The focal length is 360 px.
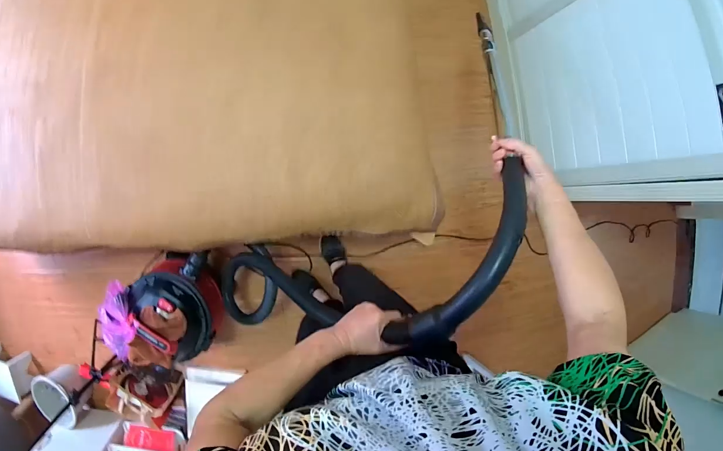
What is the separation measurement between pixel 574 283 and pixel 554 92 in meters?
1.101

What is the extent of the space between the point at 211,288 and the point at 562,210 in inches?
41.48

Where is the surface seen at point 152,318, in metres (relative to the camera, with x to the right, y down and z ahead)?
(-0.566, 0.262, 0.836)

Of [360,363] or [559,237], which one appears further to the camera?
[360,363]

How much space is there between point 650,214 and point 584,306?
6.881ft

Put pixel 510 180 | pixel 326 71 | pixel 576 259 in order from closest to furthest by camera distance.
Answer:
1. pixel 576 259
2. pixel 510 180
3. pixel 326 71

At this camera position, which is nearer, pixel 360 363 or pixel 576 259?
pixel 576 259

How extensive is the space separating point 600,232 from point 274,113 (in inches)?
79.34

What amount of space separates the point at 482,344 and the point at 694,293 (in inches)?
86.07

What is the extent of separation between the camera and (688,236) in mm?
1901

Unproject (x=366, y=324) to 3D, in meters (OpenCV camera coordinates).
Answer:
(0.007, 0.156, 0.553)

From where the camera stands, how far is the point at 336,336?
55.0cm

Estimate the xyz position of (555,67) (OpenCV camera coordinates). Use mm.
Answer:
(757, -606, 1159)

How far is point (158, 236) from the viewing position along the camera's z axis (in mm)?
809

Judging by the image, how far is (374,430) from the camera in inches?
10.74

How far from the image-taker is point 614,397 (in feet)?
0.705

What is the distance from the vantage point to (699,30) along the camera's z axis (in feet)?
1.683

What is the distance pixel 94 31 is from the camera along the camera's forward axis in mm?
690

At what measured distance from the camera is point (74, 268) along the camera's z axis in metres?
1.207

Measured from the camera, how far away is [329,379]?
0.534 m

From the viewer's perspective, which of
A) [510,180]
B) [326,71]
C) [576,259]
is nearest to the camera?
[576,259]

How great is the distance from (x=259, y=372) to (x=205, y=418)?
4.08 inches
